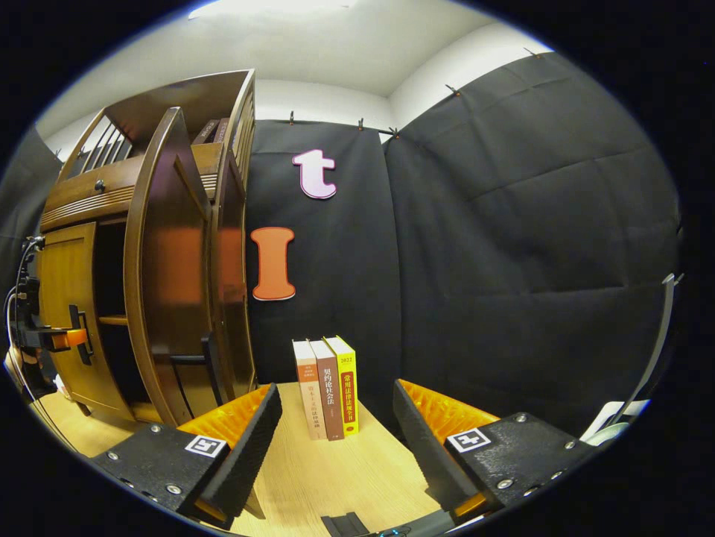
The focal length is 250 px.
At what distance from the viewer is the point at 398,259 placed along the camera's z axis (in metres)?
1.061

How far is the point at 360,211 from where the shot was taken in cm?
103.6

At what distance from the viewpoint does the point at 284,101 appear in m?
1.634

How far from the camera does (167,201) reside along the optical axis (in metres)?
0.129

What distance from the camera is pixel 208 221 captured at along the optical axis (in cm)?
32.4

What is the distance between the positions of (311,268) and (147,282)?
841 millimetres

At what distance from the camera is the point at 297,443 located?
1.400ft

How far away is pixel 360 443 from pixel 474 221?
830 millimetres

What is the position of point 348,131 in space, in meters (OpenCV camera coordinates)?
(-0.026, -0.849, 1.110)

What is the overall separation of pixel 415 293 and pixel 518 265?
1.558ft

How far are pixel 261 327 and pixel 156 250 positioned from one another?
32.43 inches

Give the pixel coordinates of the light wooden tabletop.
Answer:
(331,477)

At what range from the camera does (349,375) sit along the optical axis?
46.0 cm

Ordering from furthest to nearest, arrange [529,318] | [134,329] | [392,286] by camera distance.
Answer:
[392,286]
[529,318]
[134,329]

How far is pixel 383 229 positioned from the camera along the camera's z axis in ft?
3.471

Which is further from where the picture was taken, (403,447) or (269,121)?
(269,121)

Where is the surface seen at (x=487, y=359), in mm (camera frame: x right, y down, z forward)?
(438, 331, 653)

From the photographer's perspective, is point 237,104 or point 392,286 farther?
point 392,286
